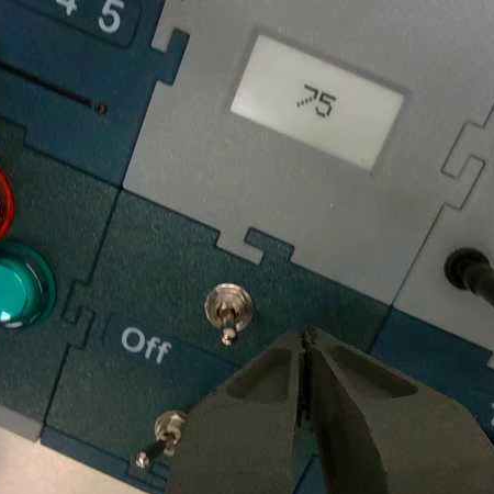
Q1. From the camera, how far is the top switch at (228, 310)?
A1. Its depth is about 15.8 cm.

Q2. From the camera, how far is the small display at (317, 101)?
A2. Its depth is about 14.4 cm.

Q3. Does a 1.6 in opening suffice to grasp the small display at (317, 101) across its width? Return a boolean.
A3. True

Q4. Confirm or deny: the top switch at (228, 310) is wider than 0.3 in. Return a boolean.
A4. True

